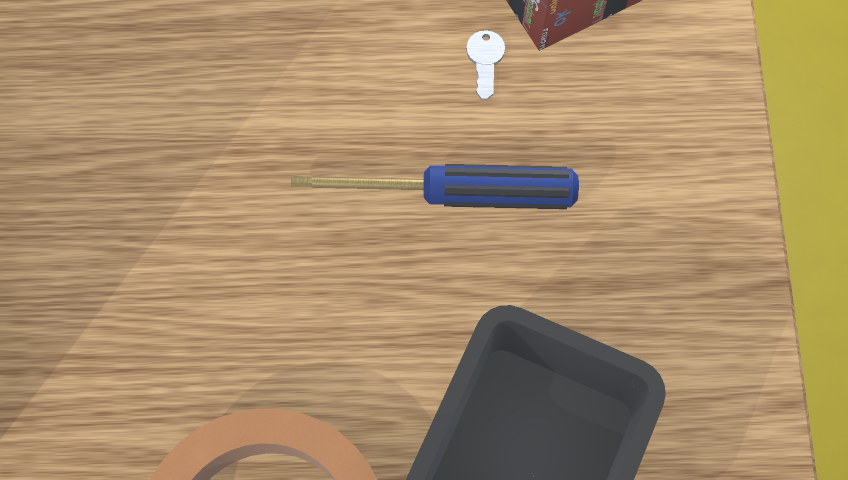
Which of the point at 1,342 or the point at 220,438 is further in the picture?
the point at 1,342

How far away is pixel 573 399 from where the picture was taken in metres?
0.544

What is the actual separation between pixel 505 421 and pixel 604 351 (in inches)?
2.56

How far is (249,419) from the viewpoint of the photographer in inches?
20.49

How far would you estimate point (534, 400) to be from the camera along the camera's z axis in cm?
54.4

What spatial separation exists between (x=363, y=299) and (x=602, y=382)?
0.117m

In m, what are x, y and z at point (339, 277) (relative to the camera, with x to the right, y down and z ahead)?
(-0.040, 0.018, 0.568)

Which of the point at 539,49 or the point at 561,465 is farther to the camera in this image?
the point at 539,49

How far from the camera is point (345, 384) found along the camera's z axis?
1.806 ft

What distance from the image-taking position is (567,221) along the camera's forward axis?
0.577 m

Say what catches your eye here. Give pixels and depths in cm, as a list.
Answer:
- screwdriver (474,185): 56.4 cm

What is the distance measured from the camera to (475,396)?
54.5cm

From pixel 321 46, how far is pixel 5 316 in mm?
201

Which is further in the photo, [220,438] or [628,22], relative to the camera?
[628,22]

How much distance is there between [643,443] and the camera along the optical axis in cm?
48.9

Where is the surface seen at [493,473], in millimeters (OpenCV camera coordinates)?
(31, 103, 533)

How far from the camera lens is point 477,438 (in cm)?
53.8

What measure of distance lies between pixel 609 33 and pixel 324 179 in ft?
0.542
